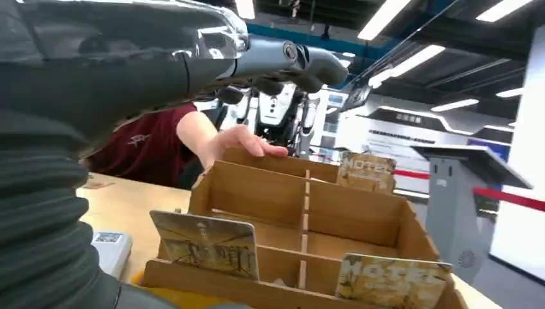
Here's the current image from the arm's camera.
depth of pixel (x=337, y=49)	11.1 feet
